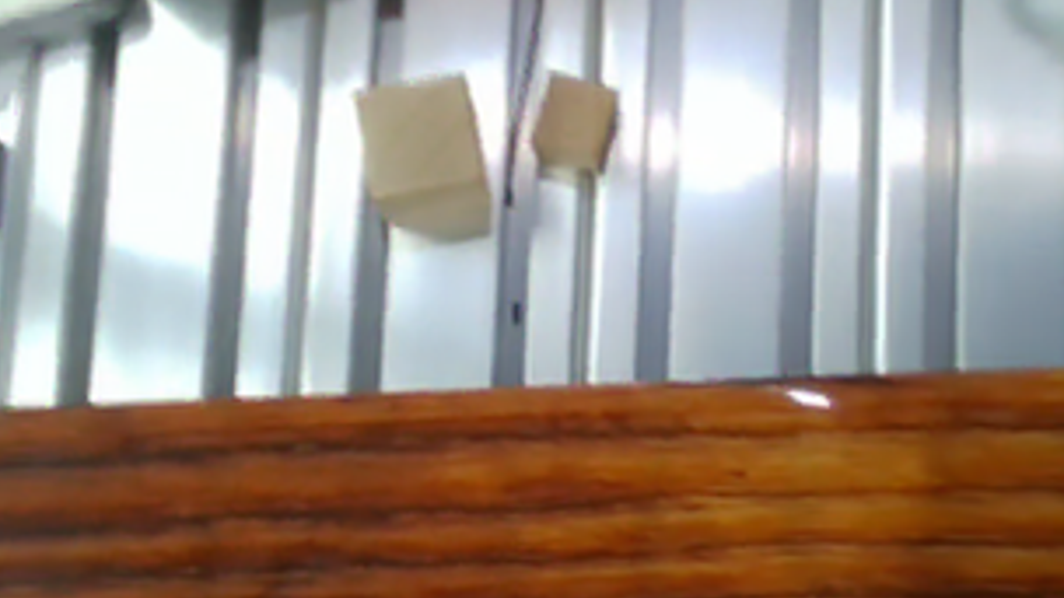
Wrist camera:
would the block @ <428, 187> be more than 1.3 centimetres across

Yes

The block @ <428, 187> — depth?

The camera is 41.5 centimetres from the block @ <428, 187>.

